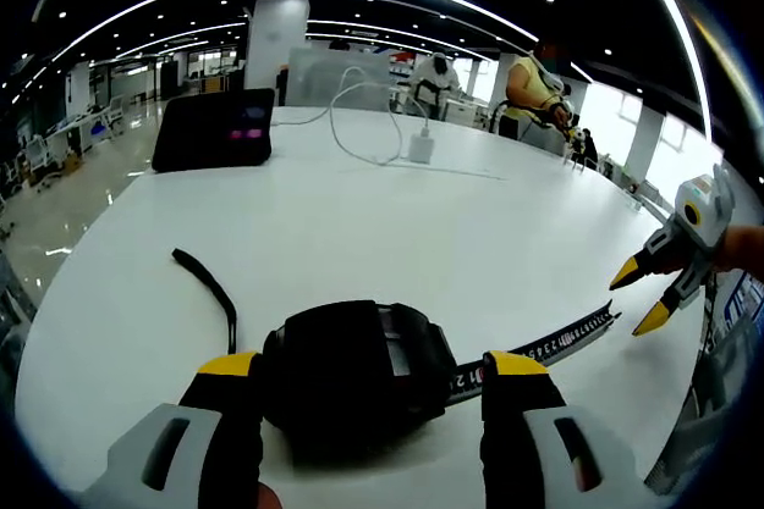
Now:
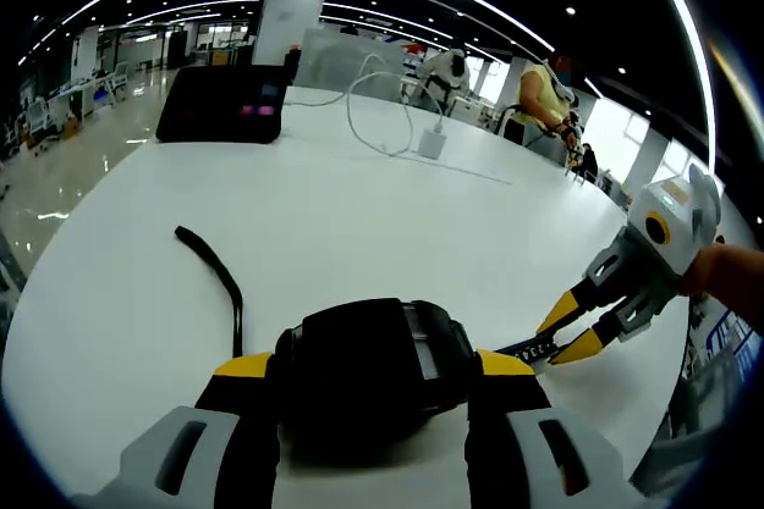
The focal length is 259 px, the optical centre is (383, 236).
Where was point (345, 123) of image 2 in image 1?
[331, 138]
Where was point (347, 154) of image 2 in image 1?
[338, 167]
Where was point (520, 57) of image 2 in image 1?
[507, 53]
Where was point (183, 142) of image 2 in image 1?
[178, 171]
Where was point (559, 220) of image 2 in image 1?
[559, 210]
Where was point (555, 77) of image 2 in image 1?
[541, 67]
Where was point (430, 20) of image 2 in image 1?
[415, 26]
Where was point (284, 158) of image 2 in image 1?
[276, 177]
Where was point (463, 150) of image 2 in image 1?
[454, 151]
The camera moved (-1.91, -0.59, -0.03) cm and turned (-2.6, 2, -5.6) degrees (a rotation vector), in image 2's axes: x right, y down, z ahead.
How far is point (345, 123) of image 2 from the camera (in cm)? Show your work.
Match in image 1: (331, 138)
Lens distortion: too large to triangulate
Depth by eye: about 56.1 cm
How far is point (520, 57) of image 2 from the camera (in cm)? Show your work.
Match in image 1: (507, 53)
Lens distortion: too large to triangulate
Depth by eye: about 461.3 cm
